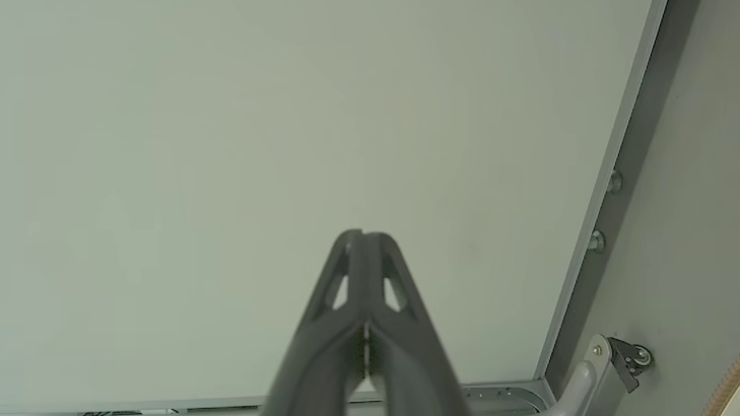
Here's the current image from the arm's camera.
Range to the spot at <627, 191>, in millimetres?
792 millimetres
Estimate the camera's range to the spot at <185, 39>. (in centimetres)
56.5 centimetres
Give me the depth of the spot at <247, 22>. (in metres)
0.567 metres
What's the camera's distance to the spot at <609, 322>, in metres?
0.844 metres
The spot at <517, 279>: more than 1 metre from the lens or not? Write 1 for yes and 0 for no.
0
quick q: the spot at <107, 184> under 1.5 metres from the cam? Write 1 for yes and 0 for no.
1
